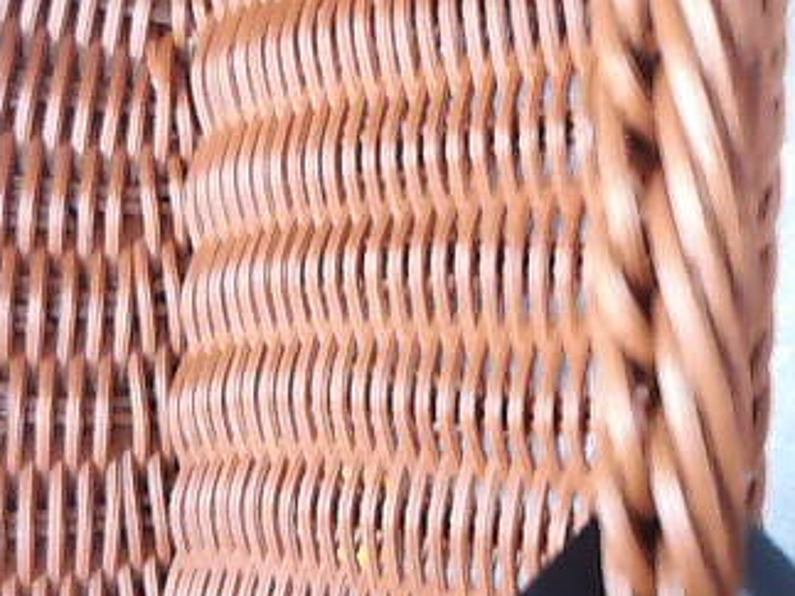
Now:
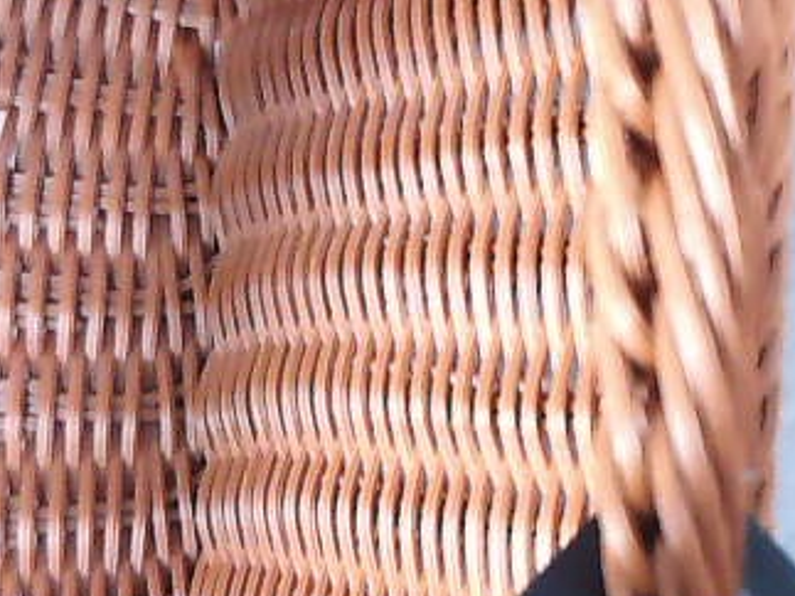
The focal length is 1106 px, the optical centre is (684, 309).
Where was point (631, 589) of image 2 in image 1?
moved
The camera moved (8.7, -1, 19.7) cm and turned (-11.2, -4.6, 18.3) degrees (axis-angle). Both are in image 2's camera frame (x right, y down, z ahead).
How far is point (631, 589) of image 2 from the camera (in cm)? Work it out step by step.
Match in image 1: it moved, so can't triangulate
Depth ≈ 10.1 cm
